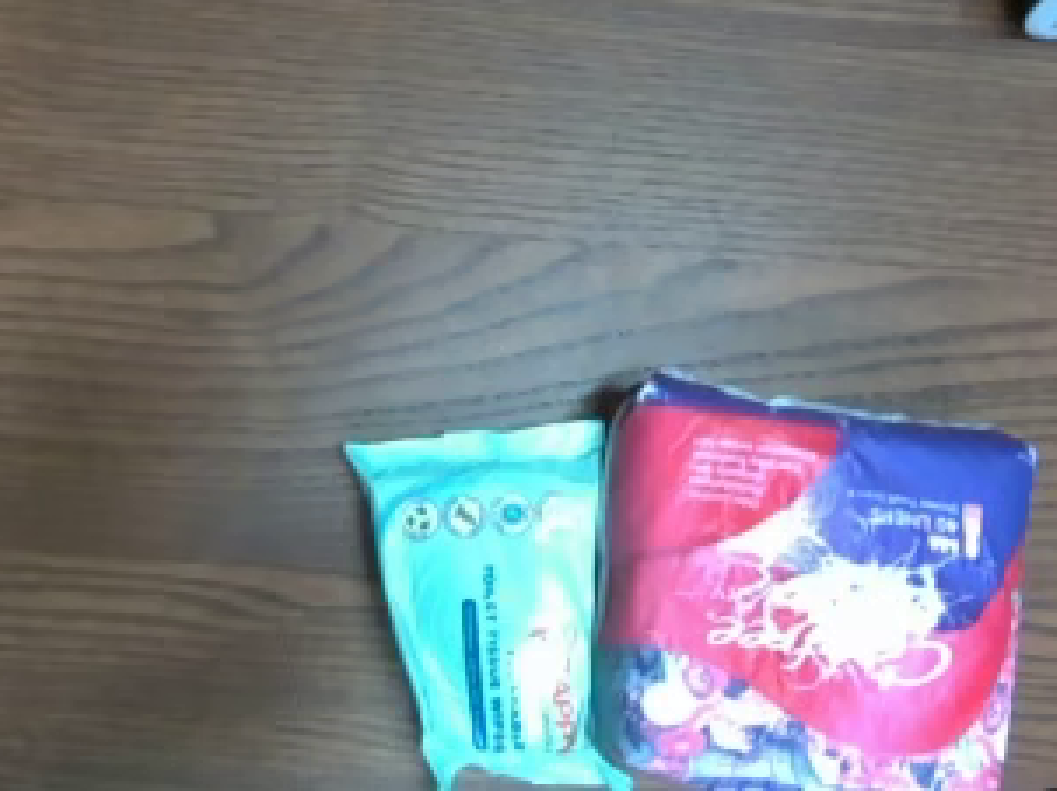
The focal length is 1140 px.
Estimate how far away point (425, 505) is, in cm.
37.7
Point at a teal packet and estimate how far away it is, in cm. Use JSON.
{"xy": [484, 498], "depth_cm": 37.7}
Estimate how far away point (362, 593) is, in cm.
40.1
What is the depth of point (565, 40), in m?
0.408
